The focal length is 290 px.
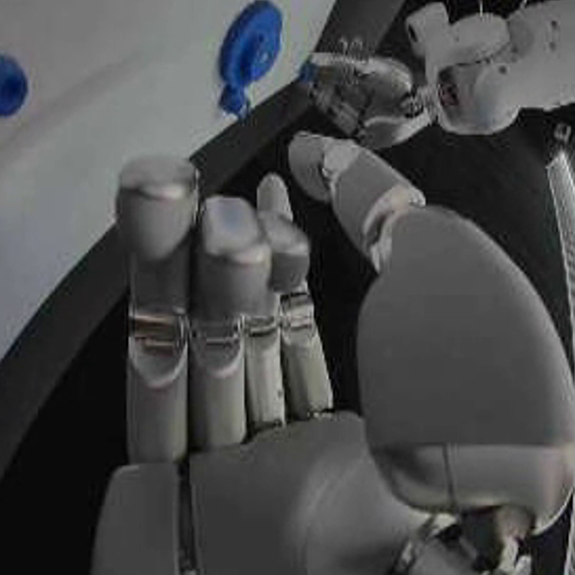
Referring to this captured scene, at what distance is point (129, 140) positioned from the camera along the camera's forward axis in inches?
6.07

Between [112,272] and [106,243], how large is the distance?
0.041 m

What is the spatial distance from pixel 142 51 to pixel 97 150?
0.050 metres

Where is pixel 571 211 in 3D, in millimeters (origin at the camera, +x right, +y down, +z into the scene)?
(2464, -474, 1628)

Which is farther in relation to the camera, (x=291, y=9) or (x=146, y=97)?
(x=291, y=9)

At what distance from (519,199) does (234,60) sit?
2.047 metres

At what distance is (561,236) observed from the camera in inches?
65.11

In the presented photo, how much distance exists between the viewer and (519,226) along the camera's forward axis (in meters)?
1.315

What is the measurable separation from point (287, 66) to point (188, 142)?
0.150 metres

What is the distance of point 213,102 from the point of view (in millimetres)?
208

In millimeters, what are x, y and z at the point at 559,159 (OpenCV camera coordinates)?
(2820, -1030, 1946)

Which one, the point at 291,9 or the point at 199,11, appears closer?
the point at 199,11

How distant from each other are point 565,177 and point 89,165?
3343mm

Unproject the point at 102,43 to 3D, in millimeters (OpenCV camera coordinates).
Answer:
(-87, -82, 94)

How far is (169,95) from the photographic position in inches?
6.27

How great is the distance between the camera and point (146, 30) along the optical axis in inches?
4.33

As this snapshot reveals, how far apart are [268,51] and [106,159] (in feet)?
0.433

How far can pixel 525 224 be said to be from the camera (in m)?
1.371

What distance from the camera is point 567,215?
1.660m

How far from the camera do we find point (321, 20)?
0.881 feet
